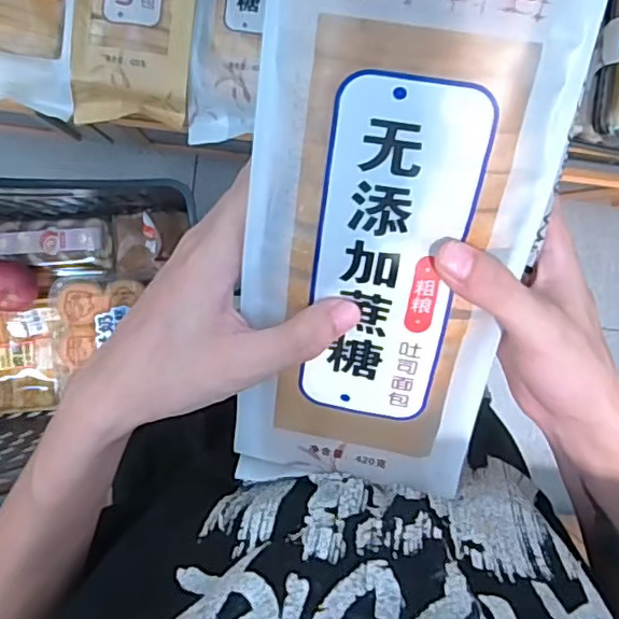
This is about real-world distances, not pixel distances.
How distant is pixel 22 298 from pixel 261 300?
83.4cm

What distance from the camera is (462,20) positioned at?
0.651 feet

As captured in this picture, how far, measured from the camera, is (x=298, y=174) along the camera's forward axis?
228 mm

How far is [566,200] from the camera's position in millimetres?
1284

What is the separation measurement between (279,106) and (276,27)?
2.7cm

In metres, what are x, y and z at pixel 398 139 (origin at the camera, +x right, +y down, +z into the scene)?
(0.032, -0.062, 0.217)

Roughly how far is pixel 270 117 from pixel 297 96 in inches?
0.53

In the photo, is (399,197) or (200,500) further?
(200,500)

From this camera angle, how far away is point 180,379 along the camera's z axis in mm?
258

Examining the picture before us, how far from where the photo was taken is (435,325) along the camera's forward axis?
0.841ft

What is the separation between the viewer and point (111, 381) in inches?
10.41

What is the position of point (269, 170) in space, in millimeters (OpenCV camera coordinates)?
(-15, -54, 232)

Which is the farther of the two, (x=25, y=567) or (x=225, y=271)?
(x=25, y=567)

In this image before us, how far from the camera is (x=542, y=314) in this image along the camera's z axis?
0.240 m

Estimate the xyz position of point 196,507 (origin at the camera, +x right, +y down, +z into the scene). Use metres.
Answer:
(-0.058, 0.099, 0.327)

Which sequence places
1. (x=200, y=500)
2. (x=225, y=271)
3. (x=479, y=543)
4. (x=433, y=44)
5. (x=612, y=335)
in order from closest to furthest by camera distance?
(x=433, y=44)
(x=225, y=271)
(x=479, y=543)
(x=200, y=500)
(x=612, y=335)

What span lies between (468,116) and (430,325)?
86 millimetres

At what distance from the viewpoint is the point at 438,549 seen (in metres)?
0.258

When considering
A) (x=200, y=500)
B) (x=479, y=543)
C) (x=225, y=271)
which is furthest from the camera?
(x=200, y=500)

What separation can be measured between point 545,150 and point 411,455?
0.156 metres

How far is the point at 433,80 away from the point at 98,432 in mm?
196

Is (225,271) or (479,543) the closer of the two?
(225,271)

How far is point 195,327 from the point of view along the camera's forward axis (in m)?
0.255
